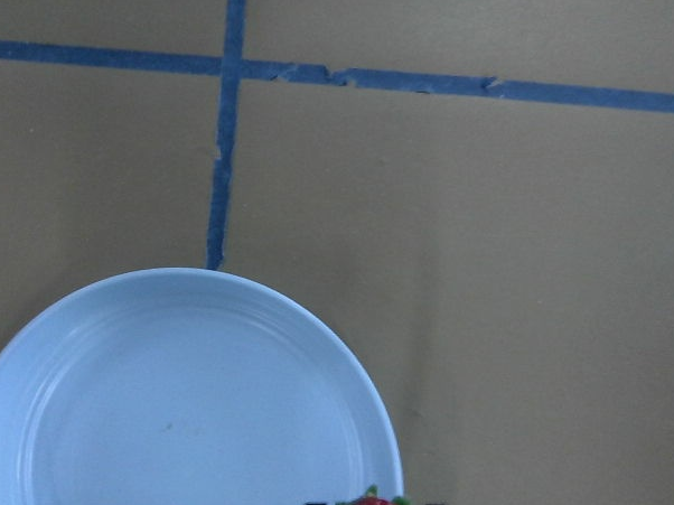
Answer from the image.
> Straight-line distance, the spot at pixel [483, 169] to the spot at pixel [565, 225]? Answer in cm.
about 5.0 cm
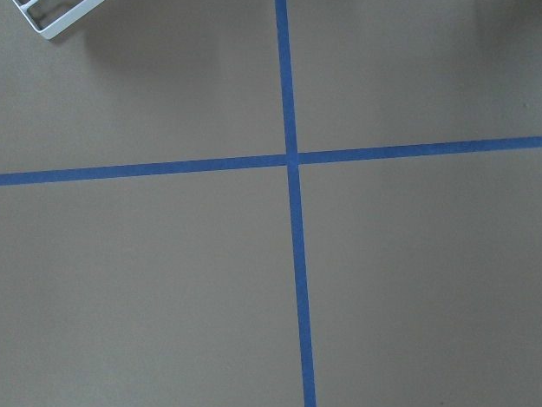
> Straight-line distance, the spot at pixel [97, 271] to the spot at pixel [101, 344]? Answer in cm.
about 6.2 cm
